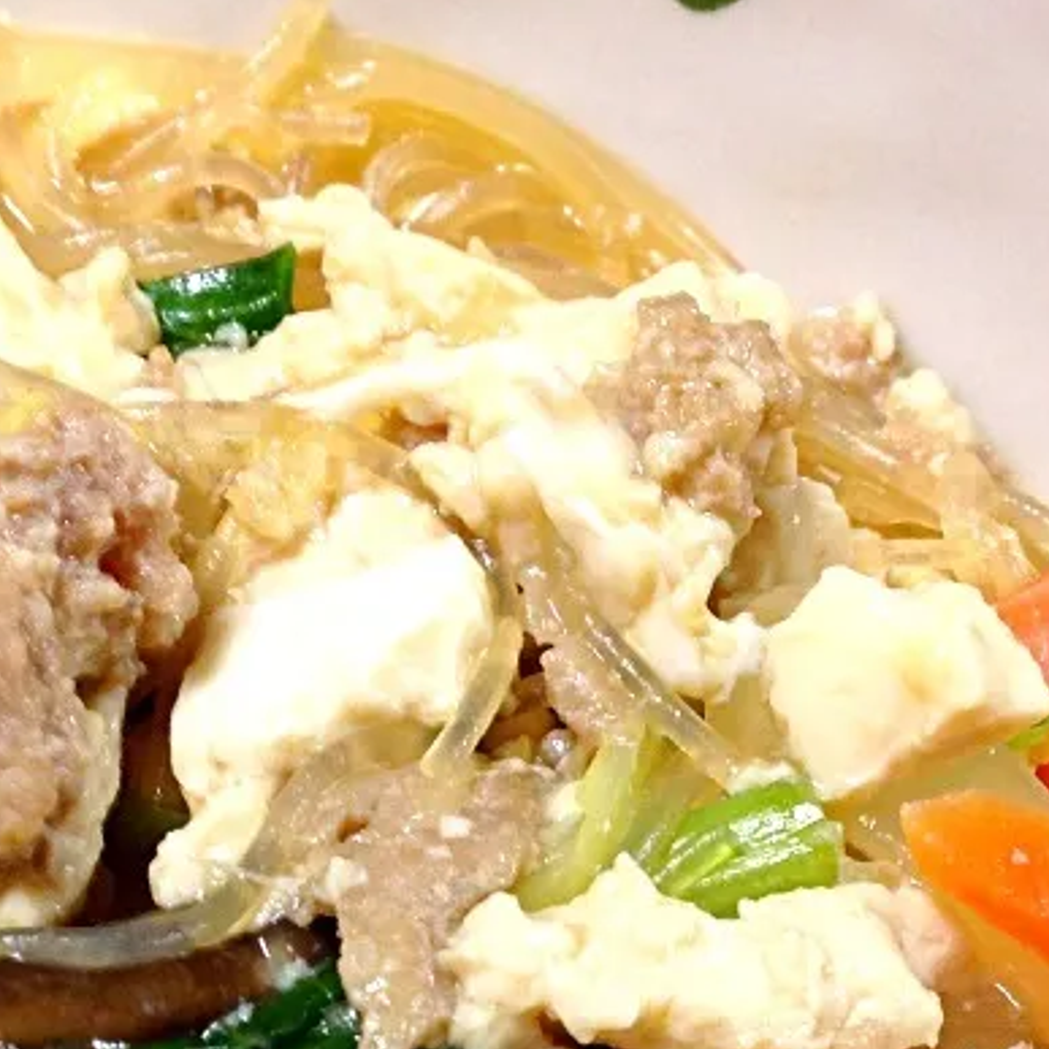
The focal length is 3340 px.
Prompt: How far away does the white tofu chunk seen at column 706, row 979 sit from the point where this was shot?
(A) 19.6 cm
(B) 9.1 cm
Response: A

